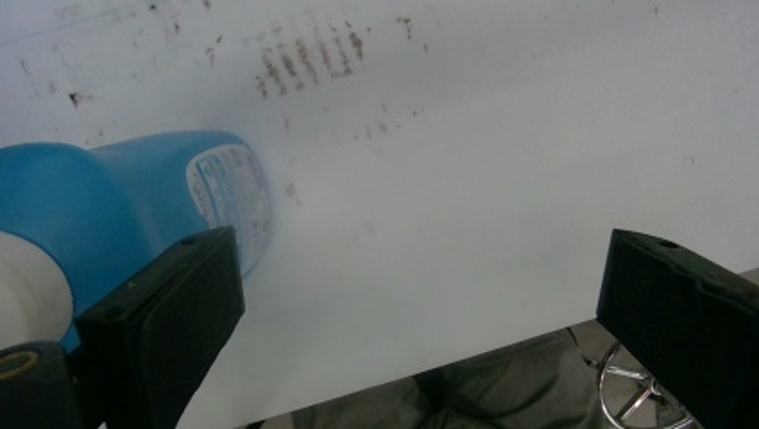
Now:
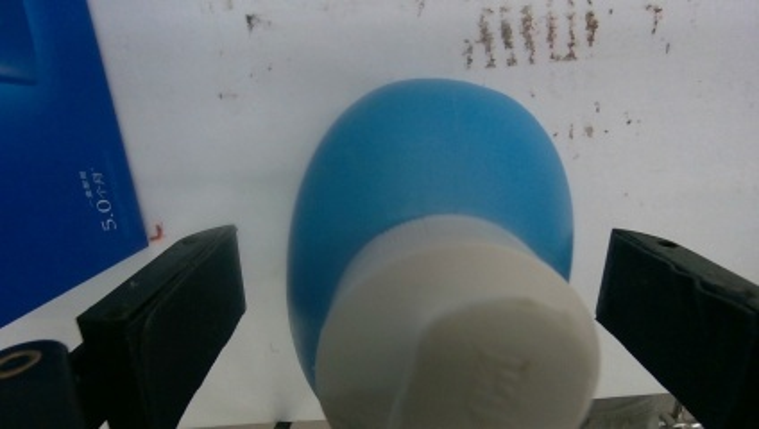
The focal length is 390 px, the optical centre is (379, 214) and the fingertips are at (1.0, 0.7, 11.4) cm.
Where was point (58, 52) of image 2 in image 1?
out of view
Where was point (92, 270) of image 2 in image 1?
out of view
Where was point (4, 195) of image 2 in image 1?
out of view
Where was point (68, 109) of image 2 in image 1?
out of view
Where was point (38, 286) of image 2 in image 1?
out of view
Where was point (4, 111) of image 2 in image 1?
out of view
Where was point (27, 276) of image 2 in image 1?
out of view
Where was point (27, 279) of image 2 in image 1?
out of view
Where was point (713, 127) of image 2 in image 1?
[486, 104]
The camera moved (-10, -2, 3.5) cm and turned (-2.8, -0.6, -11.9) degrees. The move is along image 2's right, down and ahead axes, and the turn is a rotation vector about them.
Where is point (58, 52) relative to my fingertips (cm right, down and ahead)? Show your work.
Same point in image 1: out of view, so can't triangulate
Depth: about 18.0 cm
Right of the camera: about -15.0 cm
Down from the camera: about -7.6 cm
Offset = (right, down, depth) - fingertips = (-15.0, -7.6, 18.0) - (1.0, 0.7, 11.4) = (-16.0, -8.3, 6.6) cm
Between the fingers? no
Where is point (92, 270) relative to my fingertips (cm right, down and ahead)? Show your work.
Same point in image 1: out of view, so can't triangulate
Depth: about 18.8 cm
Right of the camera: about -14.0 cm
Down from the camera: about 2.7 cm
Offset = (right, down, depth) - fingertips = (-14.0, 2.7, 18.8) - (1.0, 0.7, 11.4) = (-15.0, 2.0, 7.4) cm
Between the fingers? no
